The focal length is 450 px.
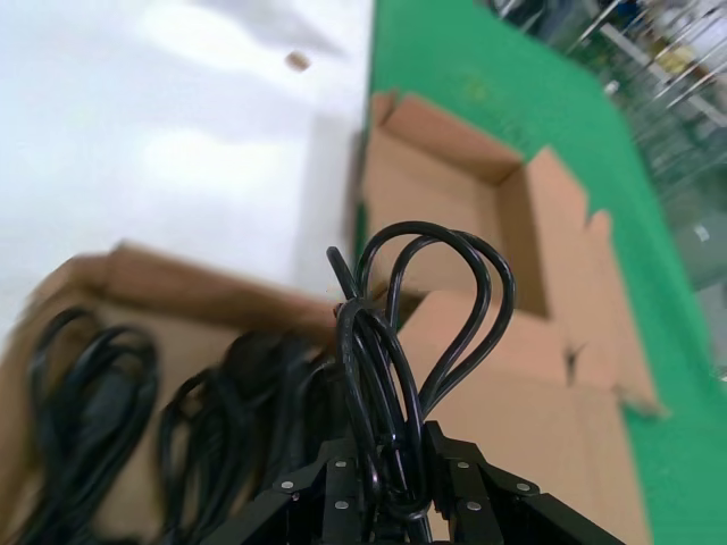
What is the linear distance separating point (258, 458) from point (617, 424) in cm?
30.6

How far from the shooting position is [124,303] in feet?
0.96

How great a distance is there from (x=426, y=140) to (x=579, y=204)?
0.846 feet

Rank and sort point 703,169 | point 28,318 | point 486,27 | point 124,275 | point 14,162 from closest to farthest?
point 28,318 → point 124,275 → point 14,162 → point 486,27 → point 703,169

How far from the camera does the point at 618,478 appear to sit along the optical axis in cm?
35.7

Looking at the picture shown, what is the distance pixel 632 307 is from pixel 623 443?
0.29 metres

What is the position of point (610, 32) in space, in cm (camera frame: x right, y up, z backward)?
(217.7, 216.4, -391.6)

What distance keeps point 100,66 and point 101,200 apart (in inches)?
5.60

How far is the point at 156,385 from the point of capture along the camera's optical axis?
26.5 centimetres

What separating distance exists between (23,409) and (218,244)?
0.562 feet

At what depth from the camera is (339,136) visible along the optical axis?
0.48m

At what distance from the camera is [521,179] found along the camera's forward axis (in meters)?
0.53

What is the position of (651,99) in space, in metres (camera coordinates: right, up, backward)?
(2.524, 1.556, -3.890)

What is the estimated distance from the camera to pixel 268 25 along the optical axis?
0.52 meters

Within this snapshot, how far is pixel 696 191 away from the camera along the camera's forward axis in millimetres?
3342

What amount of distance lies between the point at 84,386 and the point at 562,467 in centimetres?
33.4

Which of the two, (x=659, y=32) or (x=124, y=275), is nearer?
(x=124, y=275)

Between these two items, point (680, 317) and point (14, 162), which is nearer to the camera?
point (14, 162)

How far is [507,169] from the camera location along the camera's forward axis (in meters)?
0.55

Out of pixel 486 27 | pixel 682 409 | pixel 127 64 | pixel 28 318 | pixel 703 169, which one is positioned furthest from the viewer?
pixel 703 169

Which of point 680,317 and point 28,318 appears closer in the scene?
point 28,318

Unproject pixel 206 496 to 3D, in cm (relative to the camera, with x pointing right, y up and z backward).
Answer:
(-9.4, -13.0, -25.9)

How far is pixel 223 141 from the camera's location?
408 mm
